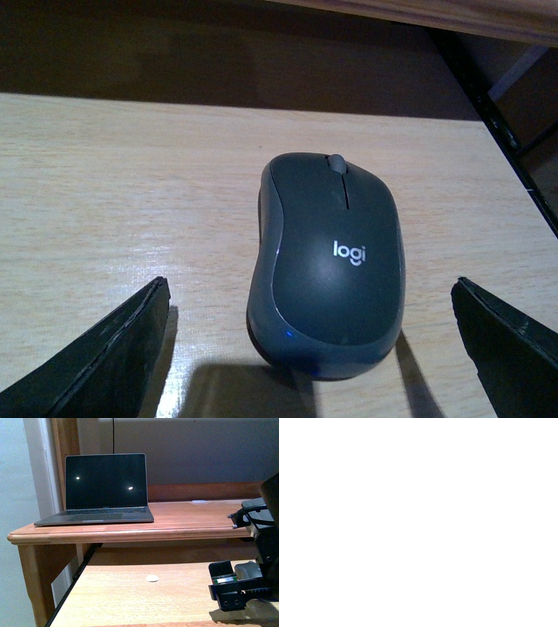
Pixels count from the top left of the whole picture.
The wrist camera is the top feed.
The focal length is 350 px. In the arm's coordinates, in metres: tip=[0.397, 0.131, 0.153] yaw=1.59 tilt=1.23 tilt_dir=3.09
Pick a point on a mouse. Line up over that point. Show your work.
Mouse: at (327, 262)
Where the gripper would land: (301, 299)
Error right in the picture ≈ 0.007 m
Error up in the picture ≈ 0.011 m
Picture right, in the arm's axes = (cos(yaw), sin(yaw)) = (cos(1.59), sin(1.59)) = (-0.019, 1.000)
Picture up, in the arm's axes = (-sin(yaw), cos(yaw)) = (-1.000, -0.019)
Move = error right * picture right + error up * picture up = 0.007 * (-0.019, 1.000) + 0.011 * (-1.000, -0.019) = (-0.011, 0.007) m
New position = tip + move = (0.397, 0.131) + (-0.011, 0.007) = (0.386, 0.138) m
Length of the move = sqrt((-0.011)^2 + 0.007^2) = 0.013 m
Lined up to begin with (within 0.02 m)? 0.013 < 0.02, so yes
